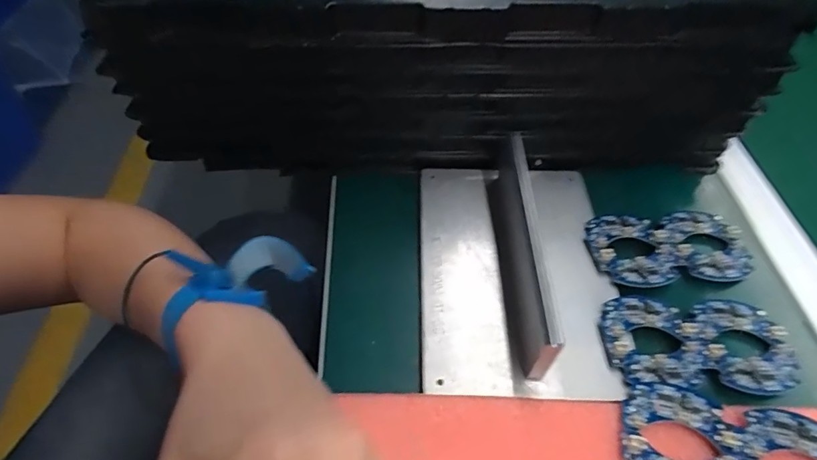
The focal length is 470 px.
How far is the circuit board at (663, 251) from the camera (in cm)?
36.1
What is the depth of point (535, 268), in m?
0.31
